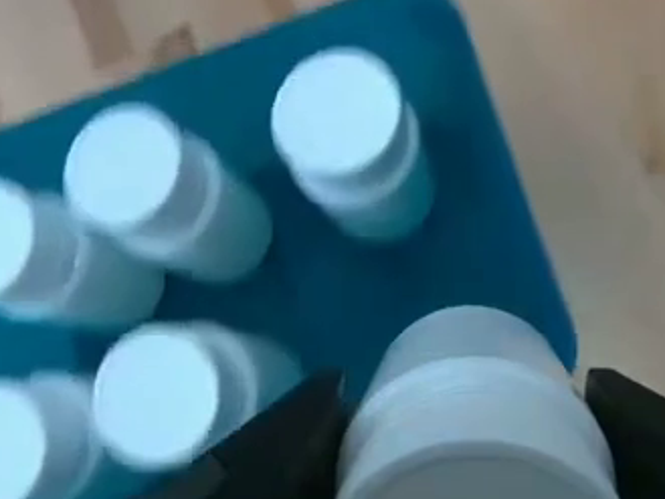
which of the surface at (562, 217) and the pill bottle at (478, 479) does the camera see from farther away Answer: surface at (562, 217)
At what distance from the camera does the surface at (31, 5) appear? (Unit: cm) Just the number. Answer: 35.0
Determine whether the surface at (425, 459) is located at a distance greater than 20 cm from the camera. Yes or no? Answer: no
Let me check the distance from the pill bottle at (478, 479) to the surface at (425, 459). (Unit: cm) Just the number. Answer: 0.6
Which of the surface at (657, 71) and the surface at (522, 493) is at the front, depth-wise? Answer: surface at (522, 493)
Could you work out the distance between the surface at (31, 5) and the surface at (562, 217)? (Unit: cm) Just the number. Answer: 28.1
Along the viewing direction, how far away is the surface at (619, 360)? (Unit: cm) Just the number. Answer: 23.6
